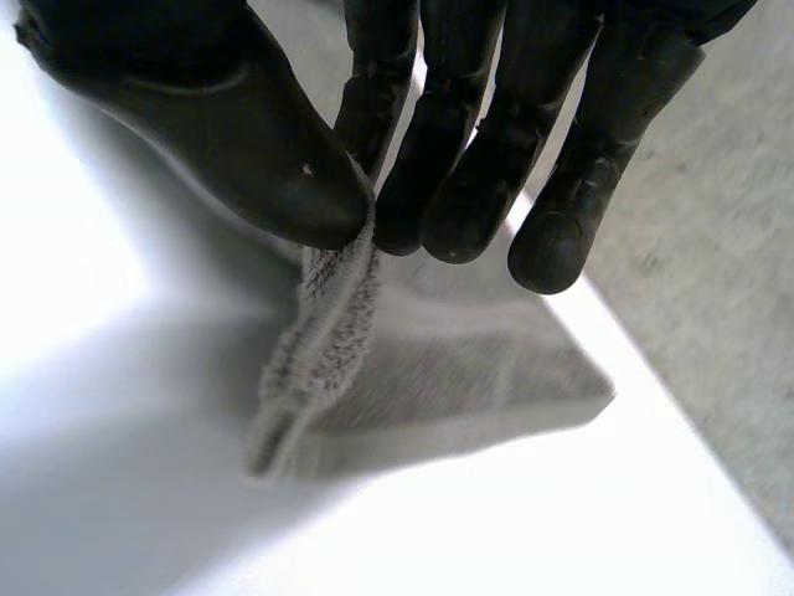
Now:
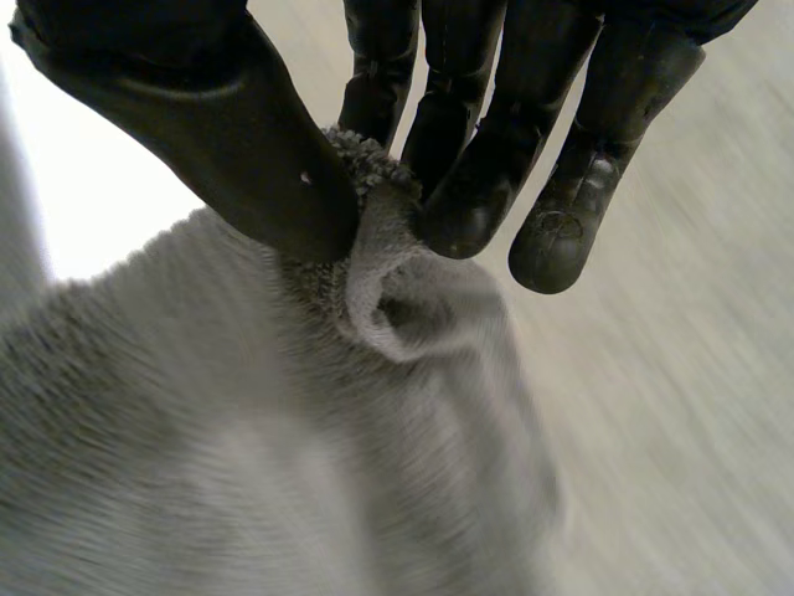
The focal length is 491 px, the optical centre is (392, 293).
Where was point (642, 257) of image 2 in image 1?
out of view
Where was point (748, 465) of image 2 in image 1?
out of view
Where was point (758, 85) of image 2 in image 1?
out of view
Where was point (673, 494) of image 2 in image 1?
out of view
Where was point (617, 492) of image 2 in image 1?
out of view
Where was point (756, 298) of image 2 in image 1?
out of view
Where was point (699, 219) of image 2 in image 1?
out of view
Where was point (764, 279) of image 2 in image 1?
out of view
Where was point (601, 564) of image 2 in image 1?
out of view
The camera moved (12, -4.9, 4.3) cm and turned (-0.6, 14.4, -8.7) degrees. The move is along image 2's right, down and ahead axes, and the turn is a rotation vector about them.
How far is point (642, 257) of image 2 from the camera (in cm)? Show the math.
Same point in image 1: out of view, so can't triangulate
Depth ≈ 53.0 cm
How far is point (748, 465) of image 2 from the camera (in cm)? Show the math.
Same point in image 1: out of view, so can't triangulate
Depth ≈ 49.9 cm
